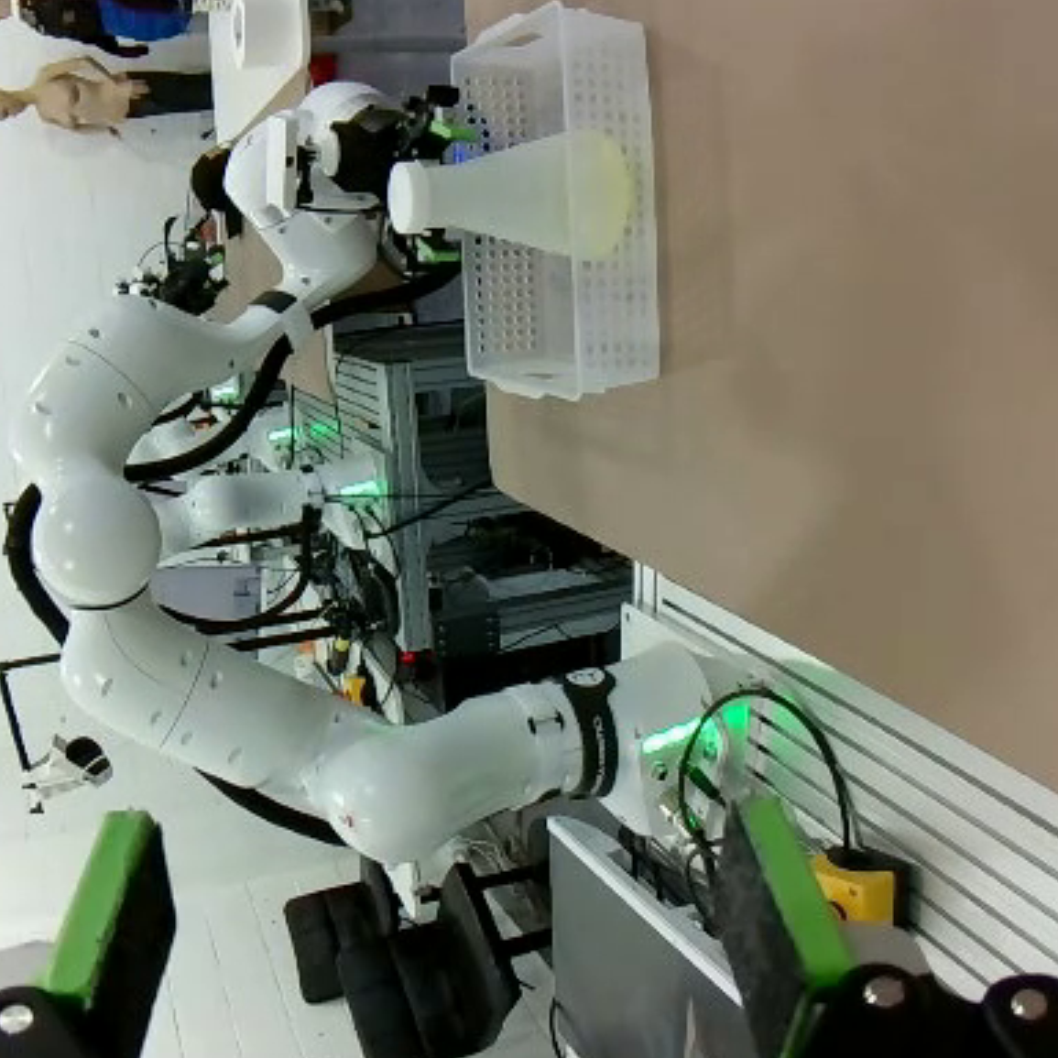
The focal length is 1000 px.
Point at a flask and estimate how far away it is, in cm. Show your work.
Pixel: (548, 182)
Edges: (388, 195), (636, 195)
Size in the image = 636 - 388 = 248 px
True size: about 17.9 cm
Depth = focal length * true size / size in the image = 1000 * 17.9 / 248 = 72.2 cm
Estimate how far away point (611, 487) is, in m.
0.814
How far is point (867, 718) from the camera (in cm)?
73.7
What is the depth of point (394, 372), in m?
1.950
